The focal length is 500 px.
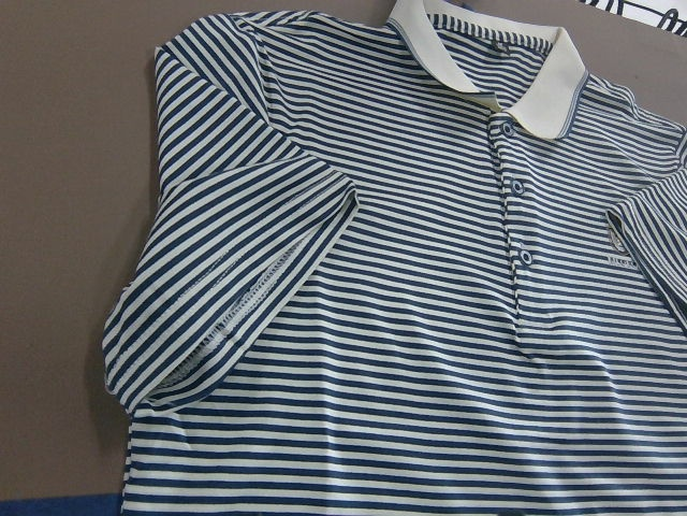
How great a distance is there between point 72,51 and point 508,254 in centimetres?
28.1

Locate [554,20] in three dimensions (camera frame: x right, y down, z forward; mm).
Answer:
(188, -215, 446)

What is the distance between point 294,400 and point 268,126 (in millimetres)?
154

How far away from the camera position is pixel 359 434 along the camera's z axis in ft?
0.810

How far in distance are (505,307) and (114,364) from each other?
21.8 cm

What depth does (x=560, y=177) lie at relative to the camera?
37.2 centimetres

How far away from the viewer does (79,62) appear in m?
0.269

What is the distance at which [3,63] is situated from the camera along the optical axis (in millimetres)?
253

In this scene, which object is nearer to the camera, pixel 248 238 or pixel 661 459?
pixel 248 238

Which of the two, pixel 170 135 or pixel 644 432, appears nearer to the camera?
pixel 170 135

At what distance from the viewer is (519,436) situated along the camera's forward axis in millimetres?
278

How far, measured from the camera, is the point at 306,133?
30.3 cm

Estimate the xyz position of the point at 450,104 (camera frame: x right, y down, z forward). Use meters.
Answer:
(0.075, -0.111, 0.354)

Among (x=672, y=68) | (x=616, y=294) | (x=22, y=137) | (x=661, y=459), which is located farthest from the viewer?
(x=672, y=68)

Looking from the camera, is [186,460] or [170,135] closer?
[186,460]

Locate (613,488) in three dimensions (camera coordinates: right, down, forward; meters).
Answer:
(0.156, 0.131, 0.287)

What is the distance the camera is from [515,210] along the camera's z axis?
1.095ft

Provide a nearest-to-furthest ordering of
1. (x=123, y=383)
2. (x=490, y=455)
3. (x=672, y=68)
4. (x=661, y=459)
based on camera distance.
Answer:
(x=123, y=383) < (x=490, y=455) < (x=661, y=459) < (x=672, y=68)

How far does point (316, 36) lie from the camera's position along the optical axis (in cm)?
33.2

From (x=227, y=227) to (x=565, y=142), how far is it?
0.277 meters

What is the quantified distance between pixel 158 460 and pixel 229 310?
0.236ft

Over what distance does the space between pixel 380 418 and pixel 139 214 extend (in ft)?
0.527

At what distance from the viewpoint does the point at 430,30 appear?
1.172 ft
